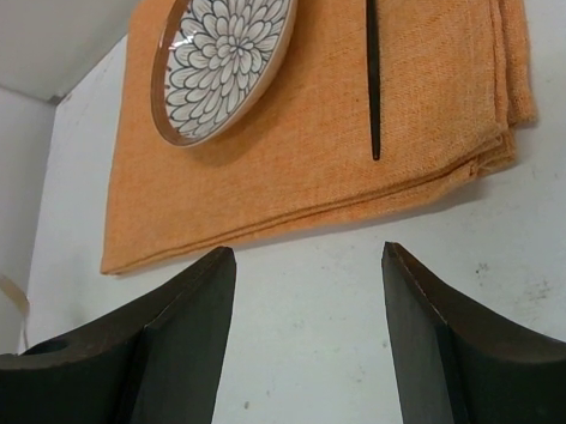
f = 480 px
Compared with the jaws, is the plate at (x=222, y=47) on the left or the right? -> left
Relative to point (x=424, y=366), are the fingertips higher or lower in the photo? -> higher
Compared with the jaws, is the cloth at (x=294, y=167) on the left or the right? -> left
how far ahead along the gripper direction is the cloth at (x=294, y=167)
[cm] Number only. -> 15.1
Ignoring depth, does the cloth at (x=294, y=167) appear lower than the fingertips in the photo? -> no
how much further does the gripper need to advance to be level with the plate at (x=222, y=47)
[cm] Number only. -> 31.0
